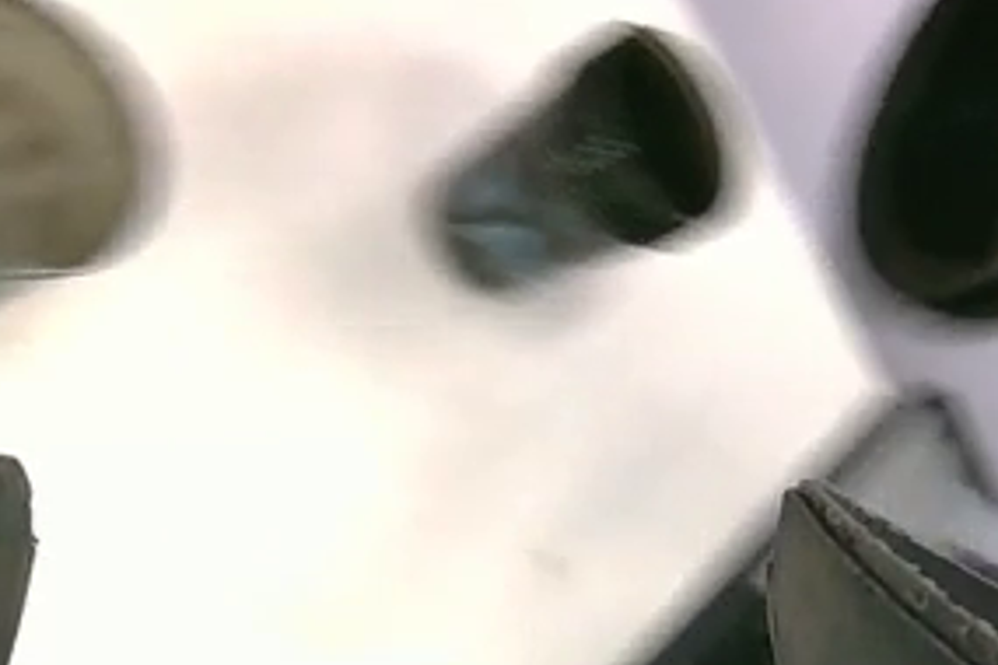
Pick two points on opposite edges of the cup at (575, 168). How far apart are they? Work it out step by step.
Actual size: about 12.6 cm
Edge pixels: (438, 237), (707, 103)
Size in the image = sqrt((707 - 438)^2 + (237 - 103)^2) = 301 px
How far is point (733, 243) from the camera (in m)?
0.775
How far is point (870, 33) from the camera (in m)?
0.823
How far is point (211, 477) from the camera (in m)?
0.491
